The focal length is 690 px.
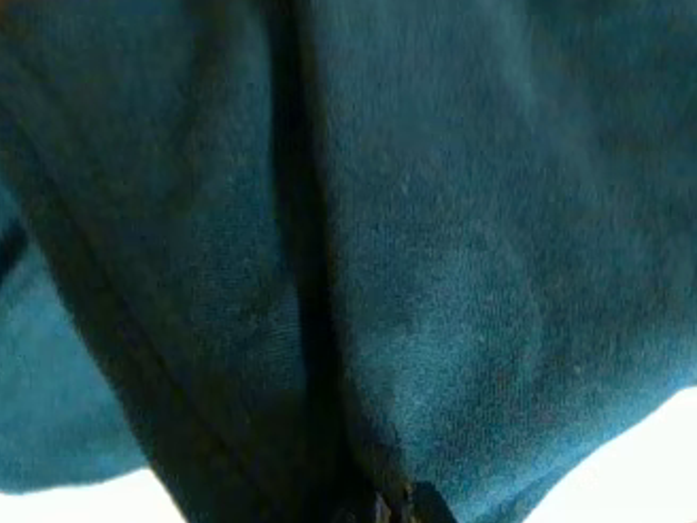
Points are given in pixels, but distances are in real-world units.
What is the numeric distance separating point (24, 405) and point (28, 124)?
0.322 ft

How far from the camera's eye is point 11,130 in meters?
0.153

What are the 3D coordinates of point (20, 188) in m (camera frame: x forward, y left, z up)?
(0.151, 0.069, 0.015)

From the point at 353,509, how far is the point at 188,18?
0.127m

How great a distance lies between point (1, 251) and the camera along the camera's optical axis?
0.620 feet

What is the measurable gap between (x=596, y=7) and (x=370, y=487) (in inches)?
6.47

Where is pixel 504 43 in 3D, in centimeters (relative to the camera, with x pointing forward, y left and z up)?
(18.6, -4.3, 5.9)

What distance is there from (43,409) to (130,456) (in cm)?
3.7

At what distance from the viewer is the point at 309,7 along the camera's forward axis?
163 mm

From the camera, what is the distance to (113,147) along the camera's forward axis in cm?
15.9

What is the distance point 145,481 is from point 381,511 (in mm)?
219

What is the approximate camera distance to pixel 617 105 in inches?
7.87

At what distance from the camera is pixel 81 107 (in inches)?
6.23

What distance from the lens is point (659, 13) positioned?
0.198 meters

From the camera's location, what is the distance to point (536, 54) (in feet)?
0.633

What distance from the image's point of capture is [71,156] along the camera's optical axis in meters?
0.156

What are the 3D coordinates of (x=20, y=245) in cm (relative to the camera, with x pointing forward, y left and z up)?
(18.9, 8.7, 0.4)
